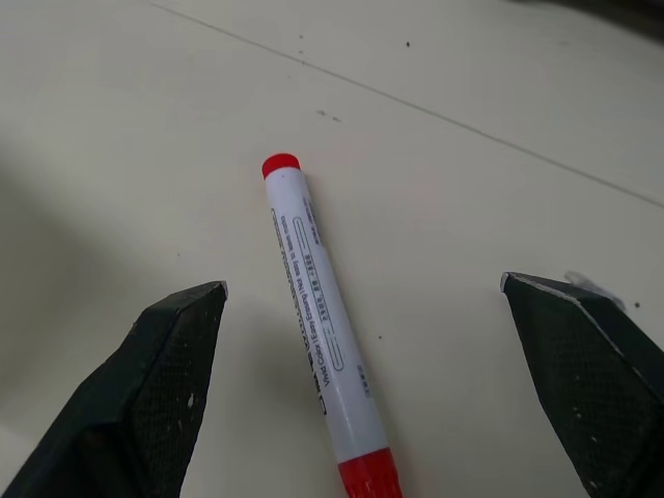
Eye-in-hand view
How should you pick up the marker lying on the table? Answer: Grip it gently around the middle of its barrel.
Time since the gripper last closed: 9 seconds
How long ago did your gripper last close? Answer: My gripper last closed 9 seconds ago.
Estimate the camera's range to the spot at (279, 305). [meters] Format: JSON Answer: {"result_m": 0.132}
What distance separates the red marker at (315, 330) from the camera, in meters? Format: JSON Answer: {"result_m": 0.117}
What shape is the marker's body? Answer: A long, thin cylinder.
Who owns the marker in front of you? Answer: Can't tell from the photo.
